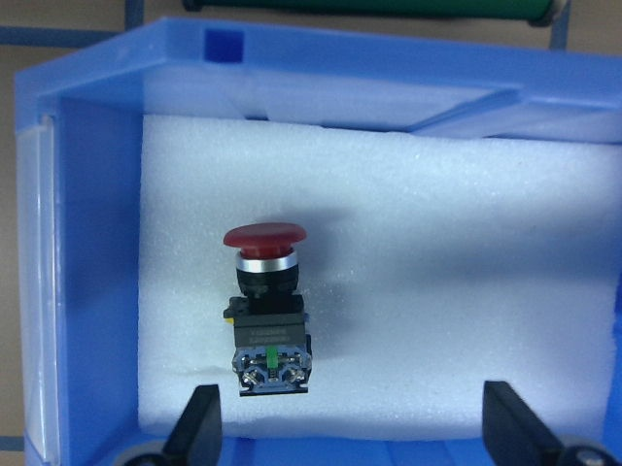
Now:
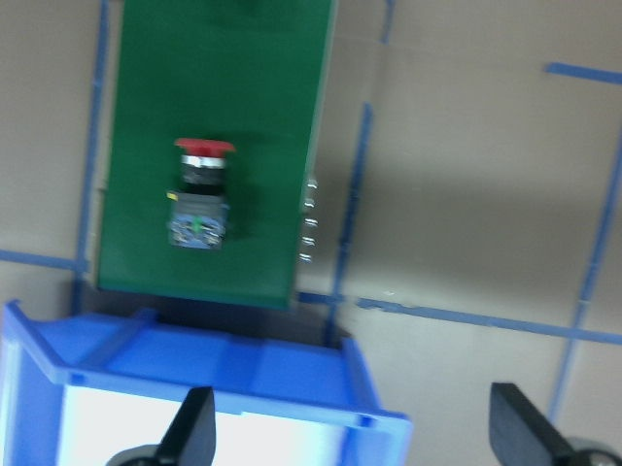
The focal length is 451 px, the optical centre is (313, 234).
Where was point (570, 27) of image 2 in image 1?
out of view
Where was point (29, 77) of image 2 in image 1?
out of view
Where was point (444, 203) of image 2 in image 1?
out of view
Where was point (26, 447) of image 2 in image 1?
[81, 335]
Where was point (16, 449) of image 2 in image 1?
[63, 336]
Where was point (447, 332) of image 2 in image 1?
out of view
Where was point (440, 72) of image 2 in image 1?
out of view
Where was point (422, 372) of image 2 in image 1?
out of view
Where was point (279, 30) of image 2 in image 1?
out of view
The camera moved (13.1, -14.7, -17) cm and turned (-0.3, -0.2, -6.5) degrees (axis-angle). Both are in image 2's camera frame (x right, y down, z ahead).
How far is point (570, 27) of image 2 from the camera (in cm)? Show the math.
Same point in image 1: out of view, so can't triangulate
Depth by eye ≈ 39.7 cm
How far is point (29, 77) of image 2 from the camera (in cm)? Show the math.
Same point in image 1: out of view, so can't triangulate
Depth by eye ≈ 39.2 cm
